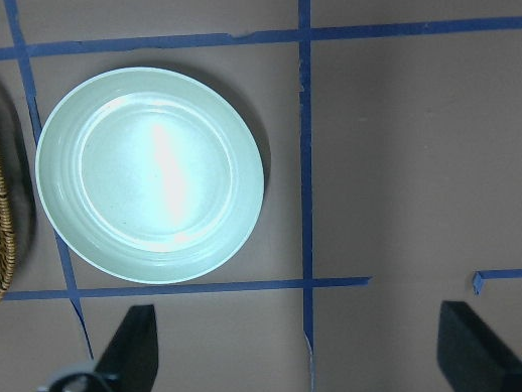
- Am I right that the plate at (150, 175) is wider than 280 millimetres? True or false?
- false
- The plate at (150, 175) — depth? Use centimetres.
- 42.7 centimetres
